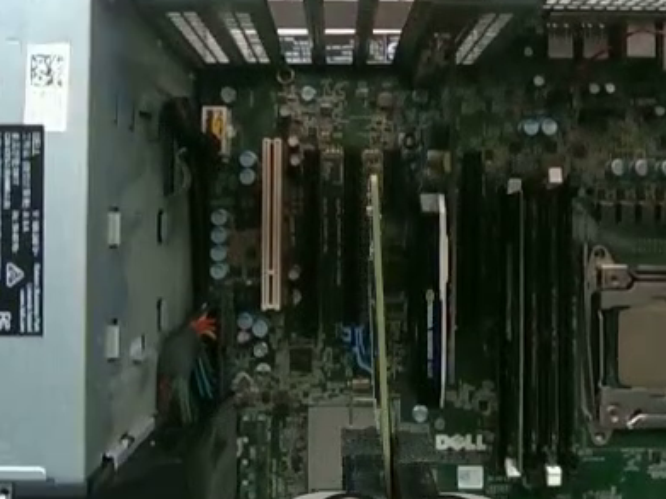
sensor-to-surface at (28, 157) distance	8.0 inches
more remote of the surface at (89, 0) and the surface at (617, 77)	The surface at (617, 77)
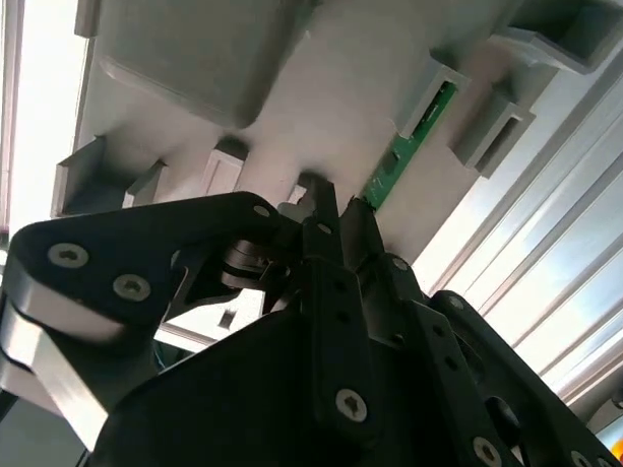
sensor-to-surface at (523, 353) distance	11.9 inches
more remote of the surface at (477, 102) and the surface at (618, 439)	The surface at (618, 439)
